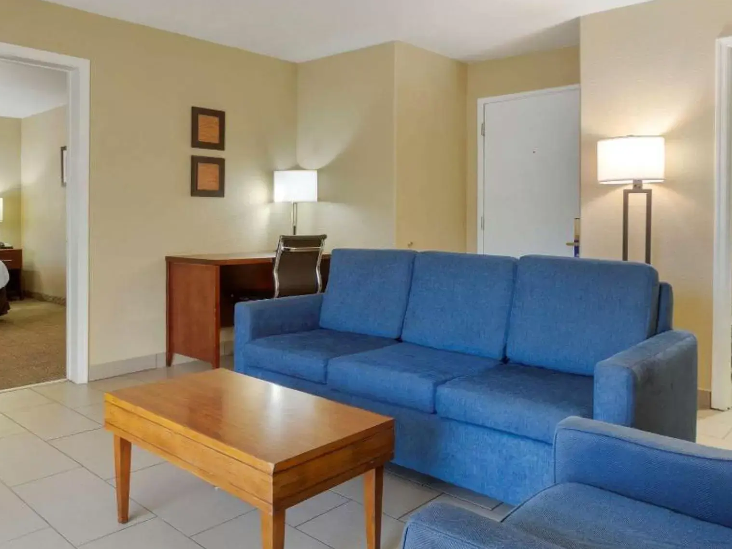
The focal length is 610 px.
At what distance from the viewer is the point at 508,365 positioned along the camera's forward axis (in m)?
2.72

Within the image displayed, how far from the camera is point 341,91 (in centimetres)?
493

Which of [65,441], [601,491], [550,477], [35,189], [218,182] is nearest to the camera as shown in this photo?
[601,491]

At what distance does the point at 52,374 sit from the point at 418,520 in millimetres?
3759

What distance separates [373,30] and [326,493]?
10.5 feet

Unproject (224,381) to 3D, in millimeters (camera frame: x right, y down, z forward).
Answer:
(-582, 424, 2460)

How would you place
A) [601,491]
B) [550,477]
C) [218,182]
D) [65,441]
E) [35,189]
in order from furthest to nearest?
[35,189] > [218,182] > [65,441] > [550,477] > [601,491]

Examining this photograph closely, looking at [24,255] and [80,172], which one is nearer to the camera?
[80,172]

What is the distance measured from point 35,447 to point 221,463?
1584mm

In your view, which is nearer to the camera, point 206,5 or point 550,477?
point 550,477

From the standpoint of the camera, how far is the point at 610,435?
60.3 inches

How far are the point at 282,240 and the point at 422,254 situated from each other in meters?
1.32

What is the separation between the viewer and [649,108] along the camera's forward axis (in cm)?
387

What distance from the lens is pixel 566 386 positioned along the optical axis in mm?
2393

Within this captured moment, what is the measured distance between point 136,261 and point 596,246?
3144 mm

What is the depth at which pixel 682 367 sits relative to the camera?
238cm

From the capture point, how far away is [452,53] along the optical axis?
198 inches

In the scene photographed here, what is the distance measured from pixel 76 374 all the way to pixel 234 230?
1618 millimetres

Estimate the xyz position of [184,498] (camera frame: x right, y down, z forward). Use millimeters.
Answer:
(-720, 868, 2394)

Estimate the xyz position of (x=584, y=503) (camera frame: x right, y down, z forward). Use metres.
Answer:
(0.47, 0.49, 1.43)

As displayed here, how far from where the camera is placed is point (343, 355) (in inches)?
111

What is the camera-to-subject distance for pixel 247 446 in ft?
5.75

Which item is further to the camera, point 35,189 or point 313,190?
point 35,189
